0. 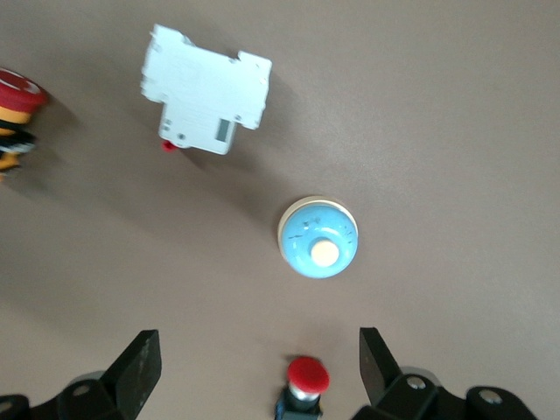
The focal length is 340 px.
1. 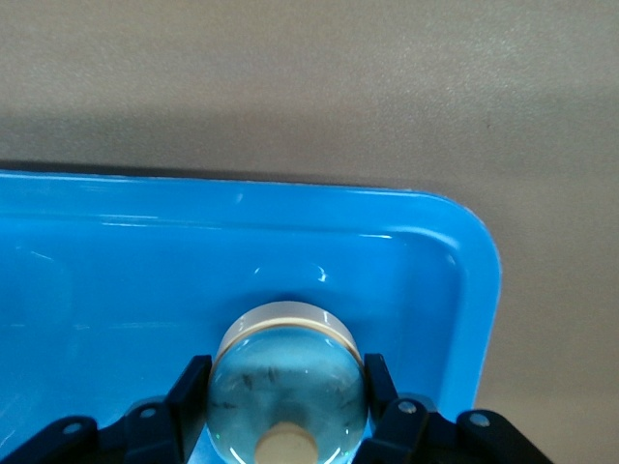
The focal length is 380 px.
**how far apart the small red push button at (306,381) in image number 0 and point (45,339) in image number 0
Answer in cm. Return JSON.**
{"answer_cm": 23.3}

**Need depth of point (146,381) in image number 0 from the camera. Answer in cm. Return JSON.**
{"answer_cm": 13.3}

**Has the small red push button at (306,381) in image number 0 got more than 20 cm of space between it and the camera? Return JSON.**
{"answer": true}

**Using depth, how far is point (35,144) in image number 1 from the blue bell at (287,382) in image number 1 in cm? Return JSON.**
{"answer_cm": 13.2}

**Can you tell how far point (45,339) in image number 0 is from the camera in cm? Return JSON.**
{"answer_cm": 29.6}

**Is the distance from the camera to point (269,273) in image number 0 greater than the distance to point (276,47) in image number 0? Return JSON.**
{"answer": true}

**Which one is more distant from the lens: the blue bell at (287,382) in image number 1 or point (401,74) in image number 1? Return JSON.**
{"answer": "point (401,74) in image number 1"}

